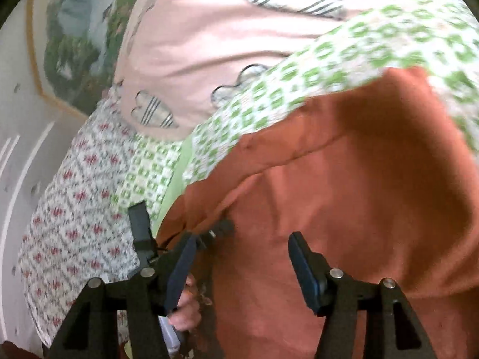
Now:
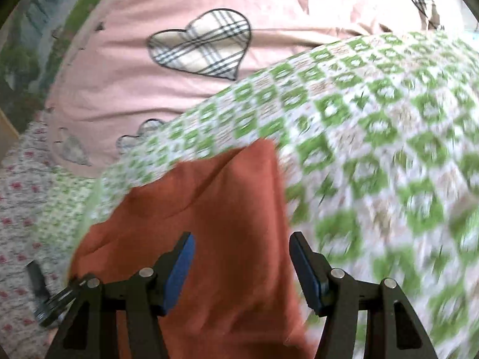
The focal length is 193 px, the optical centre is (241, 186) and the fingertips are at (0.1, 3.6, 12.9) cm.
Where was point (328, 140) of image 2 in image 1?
[467, 76]
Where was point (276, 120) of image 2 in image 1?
[415, 52]
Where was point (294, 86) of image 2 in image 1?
[413, 23]
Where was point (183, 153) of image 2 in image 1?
[306, 91]
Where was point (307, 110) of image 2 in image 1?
[438, 45]
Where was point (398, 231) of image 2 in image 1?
out of view
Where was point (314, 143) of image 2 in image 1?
[456, 77]
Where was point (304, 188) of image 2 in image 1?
[465, 119]
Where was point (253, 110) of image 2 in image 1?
[382, 43]
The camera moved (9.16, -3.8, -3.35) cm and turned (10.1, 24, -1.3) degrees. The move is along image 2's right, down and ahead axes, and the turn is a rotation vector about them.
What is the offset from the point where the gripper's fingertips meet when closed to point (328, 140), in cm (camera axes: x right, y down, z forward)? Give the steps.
Match in image 1: (467, 76)
Lens distortion: too large to triangulate
Depth ≈ 19.3 cm
Right of the camera ≈ 9.6 cm
Down from the camera ≈ -5.1 cm
Offset = (right, down, depth) - fingertips = (9.6, -5.1, 19.3) - (0.1, 3.6, 12.9) = (9.5, -8.7, 6.4) cm
Between the fingers? no
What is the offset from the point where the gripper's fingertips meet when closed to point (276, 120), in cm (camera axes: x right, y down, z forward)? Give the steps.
Match in image 1: (415, 52)
Lens distortion: too large to triangulate
Depth ≈ 24.1 cm
Right of the camera ≈ 4.7 cm
Down from the camera ≈ -8.6 cm
Offset = (right, down, depth) - fingertips = (4.7, -8.6, 24.1) - (0.1, 3.6, 12.9) = (4.6, -12.2, 11.2) cm
Between the fingers? no
